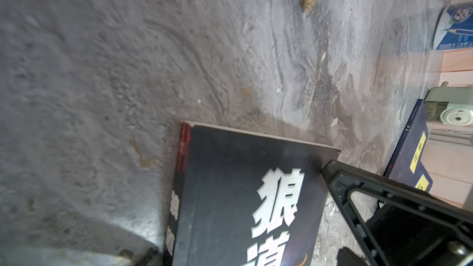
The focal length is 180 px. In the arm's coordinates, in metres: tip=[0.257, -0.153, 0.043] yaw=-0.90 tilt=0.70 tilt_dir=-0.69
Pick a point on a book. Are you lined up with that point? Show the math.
Book: at (249, 194)
Going straight down, the gripper lands at: (233, 239)
Error right in the image ~ 0.012 m
Error up in the image ~ 0.023 m
Image right, in the arm's axes = (cos(yaw), sin(yaw)) = (cos(-0.90), sin(-0.90)) = (0.622, -0.783)
Image up, in the arm's axes = (-sin(yaw), cos(yaw)) = (0.783, 0.622)
Move = error right * image right + error up * image up = 0.012 * (0.622, -0.783) + 0.023 * (0.783, 0.622) = (0.025, 0.005) m
Target = tip + move = (0.257, -0.153) + (0.025, 0.005) = (0.282, -0.148) m
Length of the move = sqrt(0.025**2 + 0.005**2) = 0.025 m
Lined up (within 0.02 m)? 0.025 >= 0.02, so no
